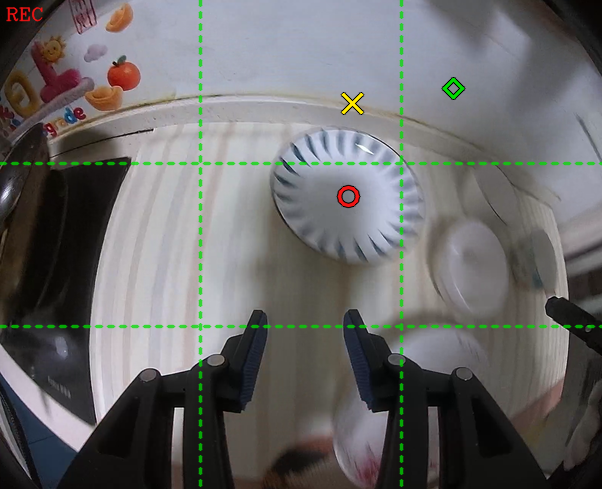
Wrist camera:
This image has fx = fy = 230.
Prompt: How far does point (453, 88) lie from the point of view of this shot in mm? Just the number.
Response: 224

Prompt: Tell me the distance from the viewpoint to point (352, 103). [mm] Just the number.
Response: 294

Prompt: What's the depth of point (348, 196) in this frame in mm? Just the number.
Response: 299

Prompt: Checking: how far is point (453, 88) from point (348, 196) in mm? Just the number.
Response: 238

